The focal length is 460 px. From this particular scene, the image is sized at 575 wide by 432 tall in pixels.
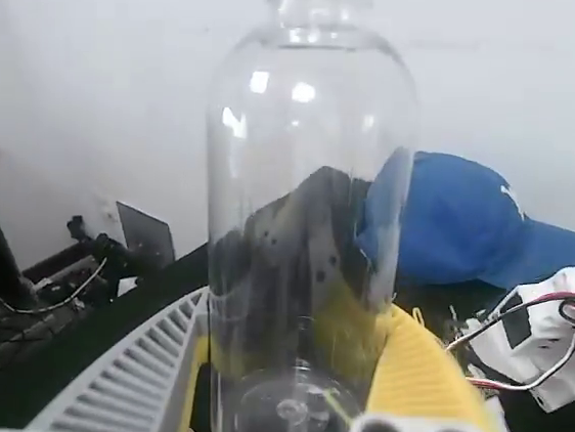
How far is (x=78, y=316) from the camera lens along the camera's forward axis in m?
1.379

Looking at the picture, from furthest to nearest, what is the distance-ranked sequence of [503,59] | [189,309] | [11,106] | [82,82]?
[11,106] > [82,82] > [503,59] > [189,309]

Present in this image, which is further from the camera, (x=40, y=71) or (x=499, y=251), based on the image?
(x=40, y=71)

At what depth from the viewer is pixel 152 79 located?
98.3cm

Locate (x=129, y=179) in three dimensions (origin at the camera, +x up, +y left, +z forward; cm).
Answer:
(9.8, 42.8, 123.9)

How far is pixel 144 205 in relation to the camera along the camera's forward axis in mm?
1248

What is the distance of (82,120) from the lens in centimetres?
124.6

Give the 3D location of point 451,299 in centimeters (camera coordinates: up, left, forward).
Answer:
(-8.9, -17.5, 50.8)

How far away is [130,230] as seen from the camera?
1366 mm

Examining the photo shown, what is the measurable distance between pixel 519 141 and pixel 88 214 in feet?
4.255

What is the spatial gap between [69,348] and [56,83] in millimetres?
979

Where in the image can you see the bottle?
(308, 226)

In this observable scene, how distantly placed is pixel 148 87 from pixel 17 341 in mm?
866

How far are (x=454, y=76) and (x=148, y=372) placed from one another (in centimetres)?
60.9

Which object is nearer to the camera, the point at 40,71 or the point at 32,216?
the point at 40,71

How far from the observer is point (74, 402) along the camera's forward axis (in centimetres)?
8.3

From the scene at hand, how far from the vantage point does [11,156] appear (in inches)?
56.36

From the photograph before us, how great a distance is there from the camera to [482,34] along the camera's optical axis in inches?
22.41
